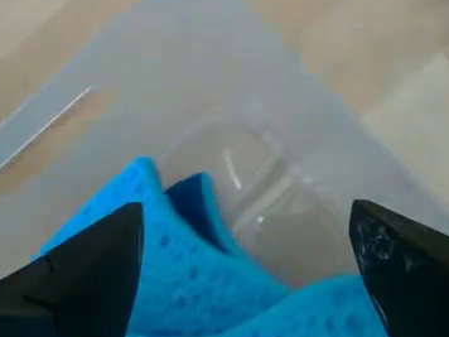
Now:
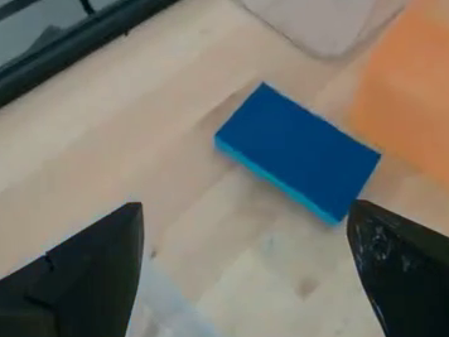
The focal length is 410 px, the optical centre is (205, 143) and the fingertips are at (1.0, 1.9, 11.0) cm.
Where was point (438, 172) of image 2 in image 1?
out of view
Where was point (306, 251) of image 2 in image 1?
out of view
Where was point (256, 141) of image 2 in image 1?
out of view
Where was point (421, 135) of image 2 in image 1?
out of view
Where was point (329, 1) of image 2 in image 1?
out of view
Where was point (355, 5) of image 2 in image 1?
out of view
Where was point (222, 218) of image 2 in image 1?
[402, 8]
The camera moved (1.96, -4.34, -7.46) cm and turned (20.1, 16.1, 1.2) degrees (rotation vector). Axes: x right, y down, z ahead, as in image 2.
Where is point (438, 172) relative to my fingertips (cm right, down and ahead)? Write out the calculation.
In image 1: out of view, so can't triangulate
Estimated depth ≈ 29.2 cm
Right of the camera ≈ 16.8 cm
Down from the camera ≈ 2.1 cm
From the fingertips = (right, down, depth) − fingertips = (16.8, 2.1, 29.2) − (1.0, 1.9, 11.0) = (15.8, 0.2, 18.2) cm
Would closing now pinch that exact spot? no
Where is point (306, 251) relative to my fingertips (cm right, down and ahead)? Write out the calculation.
In image 1: out of view, so can't triangulate
Estimated depth ≈ 27.0 cm
Right of the camera = (x − centre x) × depth ÷ focal length = (306 − 205) × 27.0 ÷ 410 = 6.7 cm
Down from the camera = (y − centre y) × depth ÷ focal length = (251 − 143) × 27.0 ÷ 410 = 7.1 cm
From the fingertips = (right, down, depth) − fingertips = (6.7, 7.1, 27.0) − (1.0, 1.9, 11.0) = (5.7, 5.2, 16.0) cm
Would closing now pinch that exact spot? no
